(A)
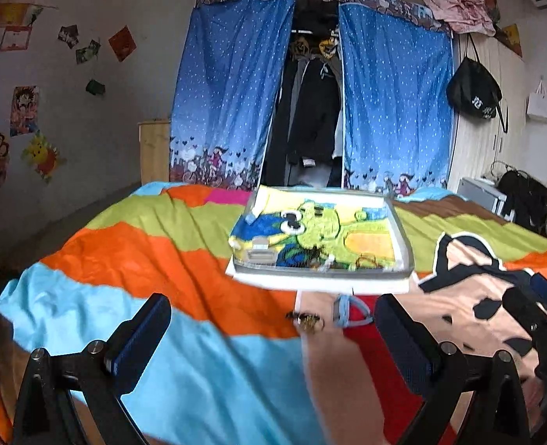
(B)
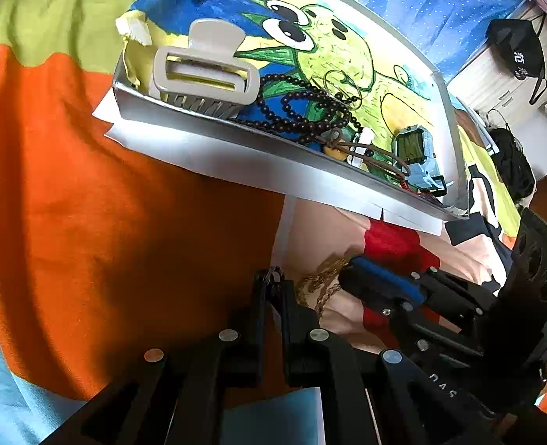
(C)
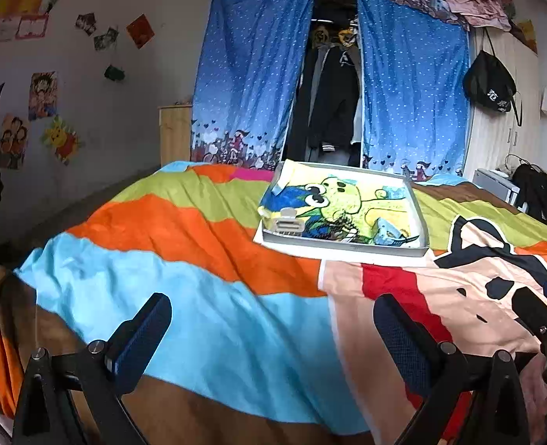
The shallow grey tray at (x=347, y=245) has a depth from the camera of 44 centimeters.
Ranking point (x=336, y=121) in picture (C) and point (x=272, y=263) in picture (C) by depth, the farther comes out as point (x=336, y=121) in picture (C).
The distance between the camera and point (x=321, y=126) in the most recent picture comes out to 122 centimeters.
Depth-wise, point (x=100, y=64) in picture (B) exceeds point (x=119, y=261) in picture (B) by 3 centimeters.
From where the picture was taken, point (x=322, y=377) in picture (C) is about 23 centimeters away.
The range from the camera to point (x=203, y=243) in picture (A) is 50 centimeters.
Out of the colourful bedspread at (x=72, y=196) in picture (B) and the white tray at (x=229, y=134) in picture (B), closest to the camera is the colourful bedspread.
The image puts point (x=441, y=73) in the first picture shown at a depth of 89 centimeters.
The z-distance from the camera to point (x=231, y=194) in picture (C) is 63 centimeters.
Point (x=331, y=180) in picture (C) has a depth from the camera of 62 centimeters.
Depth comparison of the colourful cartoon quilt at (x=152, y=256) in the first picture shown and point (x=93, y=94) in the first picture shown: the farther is point (x=93, y=94) in the first picture shown.
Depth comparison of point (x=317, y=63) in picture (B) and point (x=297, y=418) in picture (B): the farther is point (x=317, y=63) in picture (B).
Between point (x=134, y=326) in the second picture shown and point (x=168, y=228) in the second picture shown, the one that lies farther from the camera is point (x=168, y=228) in the second picture shown.
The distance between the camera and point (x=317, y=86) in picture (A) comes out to 114 centimeters.
